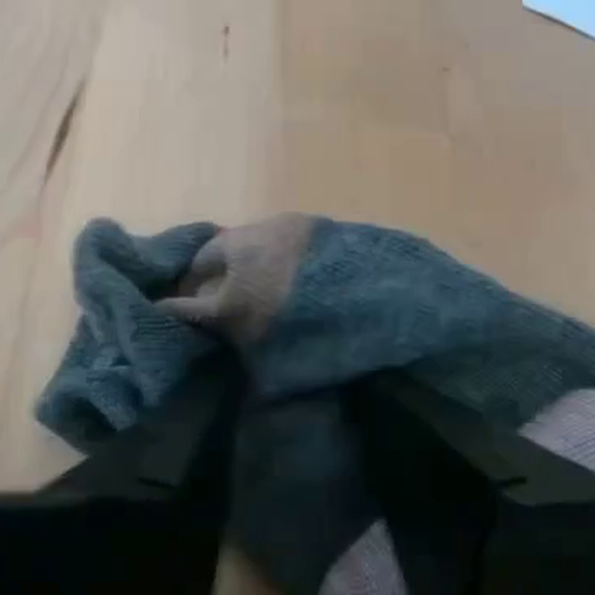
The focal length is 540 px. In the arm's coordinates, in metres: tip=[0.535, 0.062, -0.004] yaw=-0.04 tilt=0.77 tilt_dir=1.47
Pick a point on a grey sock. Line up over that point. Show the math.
Grey sock: pixel (261, 323)
Spot straight below the gripper: (295, 388)
Gap right in the image: about -0.008 m
Gap up in the image: about 0.009 m
Image right, in the arm's axes = (cos(yaw), sin(yaw)) = (cos(-0.04), sin(-0.04)) = (0.999, -0.040)
Image up, in the arm's axes = (-sin(yaw), cos(yaw)) = (0.040, 0.999)
Move = gap right * image right + gap up * image up = -0.008 * (0.999, -0.040) + 0.009 * (0.040, 0.999) = (-0.008, 0.009) m
Target = tip + move = (0.535, 0.062) + (-0.008, 0.009) = (0.527, 0.071) m
Distance to move = sqrt((-0.008)^2 + 0.009^2) = 0.012 m
Lined up before the move (within 0.02 m)? 0.012 < 0.02, so yes
